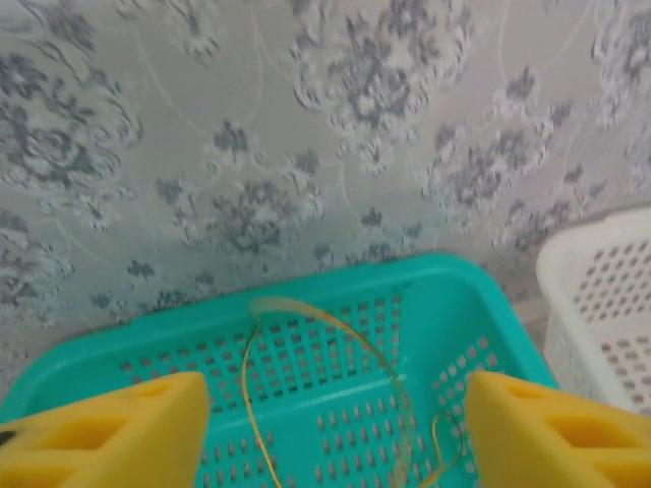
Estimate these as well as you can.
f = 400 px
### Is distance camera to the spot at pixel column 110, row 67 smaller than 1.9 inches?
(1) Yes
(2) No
(2) No

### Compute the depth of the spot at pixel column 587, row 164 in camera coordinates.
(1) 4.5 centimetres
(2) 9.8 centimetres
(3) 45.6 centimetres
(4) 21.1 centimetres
(4) 21.1 centimetres

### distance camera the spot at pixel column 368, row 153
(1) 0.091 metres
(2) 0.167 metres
(2) 0.167 metres

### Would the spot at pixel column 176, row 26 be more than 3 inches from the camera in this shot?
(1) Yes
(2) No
(1) Yes

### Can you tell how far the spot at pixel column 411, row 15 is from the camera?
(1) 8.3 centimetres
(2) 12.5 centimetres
(2) 12.5 centimetres

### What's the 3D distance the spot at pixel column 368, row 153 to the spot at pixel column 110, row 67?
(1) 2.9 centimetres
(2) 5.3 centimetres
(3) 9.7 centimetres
(3) 9.7 centimetres

